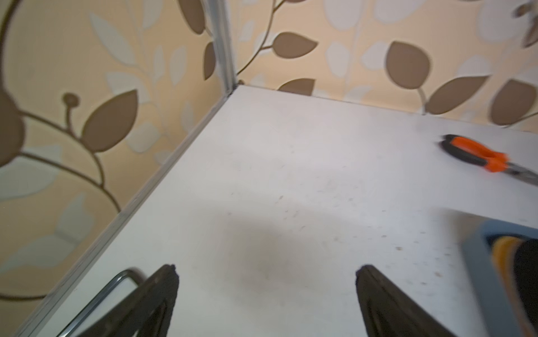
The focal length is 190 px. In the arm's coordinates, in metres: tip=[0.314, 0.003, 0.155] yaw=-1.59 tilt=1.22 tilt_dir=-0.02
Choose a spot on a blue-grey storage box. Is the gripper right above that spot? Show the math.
Blue-grey storage box: at (477, 259)
Where the gripper would land: (266, 317)
Offset right in the picture ≈ 0.250 m
Offset up in the picture ≈ 0.050 m
Picture right, in the arm's axes = (cos(yaw), sin(yaw)) = (cos(-1.59), sin(-1.59)) = (-0.019, -1.000)
Picture up, in the arm's axes = (-sin(yaw), cos(yaw)) = (1.000, -0.019)
Move = offset right × picture right + offset up × picture up = 0.250 × (-0.019, -1.000) + 0.050 × (1.000, -0.019) = (0.045, -0.251) m
Target = tip + move = (0.314, 0.003) + (0.045, -0.251) = (0.359, -0.248) m
Length of the move = √(0.045² + (-0.251)²) = 0.255 m
Lined up (within 0.02 m)? 0.255 ≥ 0.02, so no
